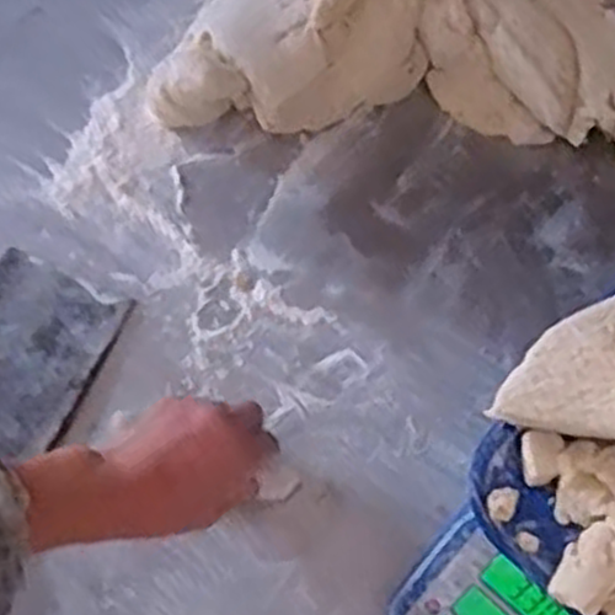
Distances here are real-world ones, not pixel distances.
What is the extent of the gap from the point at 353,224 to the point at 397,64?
0.135 meters

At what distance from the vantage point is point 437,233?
0.748m

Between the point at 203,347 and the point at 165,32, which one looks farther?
the point at 165,32

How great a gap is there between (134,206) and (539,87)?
327 millimetres

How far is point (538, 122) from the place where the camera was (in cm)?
75.6

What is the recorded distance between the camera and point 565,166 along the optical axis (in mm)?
772

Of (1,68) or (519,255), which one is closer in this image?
(519,255)

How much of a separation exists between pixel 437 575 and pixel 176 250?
0.311m

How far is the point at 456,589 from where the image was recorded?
605mm

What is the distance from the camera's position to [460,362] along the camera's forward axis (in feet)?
2.317

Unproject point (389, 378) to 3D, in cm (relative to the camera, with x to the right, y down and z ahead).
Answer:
(6.0, 5.2, 70.7)

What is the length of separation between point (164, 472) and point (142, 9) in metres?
0.439

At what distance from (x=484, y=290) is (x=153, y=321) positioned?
24.7cm

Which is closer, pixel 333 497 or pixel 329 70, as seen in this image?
pixel 333 497

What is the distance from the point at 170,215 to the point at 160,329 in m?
0.093

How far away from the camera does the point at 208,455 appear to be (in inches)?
22.60

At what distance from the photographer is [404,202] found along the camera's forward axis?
0.759 m

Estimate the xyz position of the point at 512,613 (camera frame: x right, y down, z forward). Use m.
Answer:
(0.127, 0.190, 0.595)

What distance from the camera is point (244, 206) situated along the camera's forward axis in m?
0.758

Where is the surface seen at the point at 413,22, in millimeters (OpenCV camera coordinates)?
(82, -219, 742)

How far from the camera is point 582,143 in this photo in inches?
29.74
